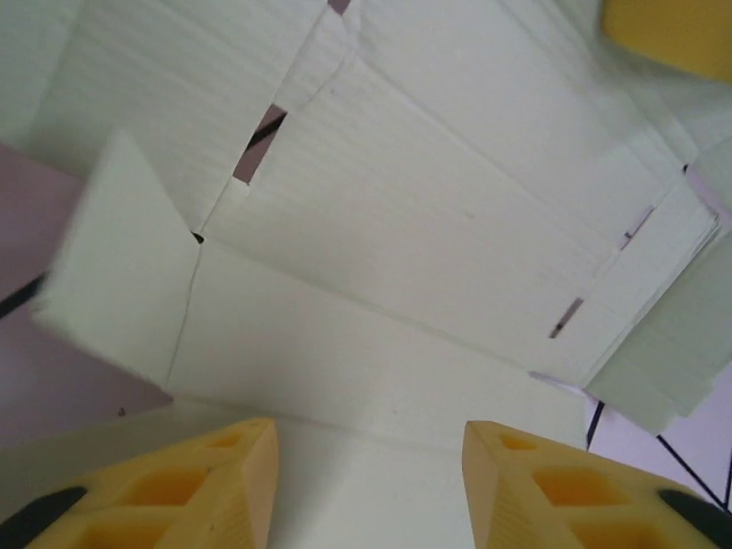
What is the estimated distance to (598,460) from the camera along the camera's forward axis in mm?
73

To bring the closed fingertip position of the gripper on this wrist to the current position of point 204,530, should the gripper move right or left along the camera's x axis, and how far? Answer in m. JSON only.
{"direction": "left", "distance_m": 0.021}

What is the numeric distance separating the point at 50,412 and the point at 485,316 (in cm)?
14.4

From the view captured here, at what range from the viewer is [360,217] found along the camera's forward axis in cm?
13.8

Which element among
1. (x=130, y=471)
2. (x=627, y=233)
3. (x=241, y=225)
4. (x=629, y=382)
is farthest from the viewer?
(x=629, y=382)

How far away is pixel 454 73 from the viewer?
12.2cm

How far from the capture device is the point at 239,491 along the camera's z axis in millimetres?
68

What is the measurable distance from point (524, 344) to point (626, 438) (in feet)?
0.287

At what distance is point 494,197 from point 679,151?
7.9cm

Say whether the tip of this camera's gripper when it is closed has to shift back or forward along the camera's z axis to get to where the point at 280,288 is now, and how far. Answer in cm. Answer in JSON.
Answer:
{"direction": "forward", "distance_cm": 4.4}

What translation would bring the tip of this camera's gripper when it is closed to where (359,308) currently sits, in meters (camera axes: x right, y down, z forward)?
(-0.003, -0.024, 0.060)

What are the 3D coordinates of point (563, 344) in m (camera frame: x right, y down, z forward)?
(0.088, 0.030, 0.199)

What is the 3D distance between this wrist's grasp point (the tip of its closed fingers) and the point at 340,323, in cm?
5.9

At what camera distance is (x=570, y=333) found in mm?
198

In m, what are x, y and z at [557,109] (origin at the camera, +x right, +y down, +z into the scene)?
(0.060, -0.052, 0.139)

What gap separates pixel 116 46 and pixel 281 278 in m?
0.071

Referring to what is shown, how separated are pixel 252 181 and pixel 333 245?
0.032 m

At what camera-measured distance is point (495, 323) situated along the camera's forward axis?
0.178 m

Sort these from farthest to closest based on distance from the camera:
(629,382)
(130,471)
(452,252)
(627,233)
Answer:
(629,382)
(627,233)
(452,252)
(130,471)

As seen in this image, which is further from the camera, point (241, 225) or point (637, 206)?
point (637, 206)

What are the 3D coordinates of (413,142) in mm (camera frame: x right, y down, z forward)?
(14, -39, 131)

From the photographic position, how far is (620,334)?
0.213 metres

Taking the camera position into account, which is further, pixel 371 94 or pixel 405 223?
pixel 405 223

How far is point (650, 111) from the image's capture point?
15.1 cm

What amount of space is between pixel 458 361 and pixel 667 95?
116mm

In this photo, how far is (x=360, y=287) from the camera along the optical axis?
5.91 inches

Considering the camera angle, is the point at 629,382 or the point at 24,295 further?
the point at 629,382
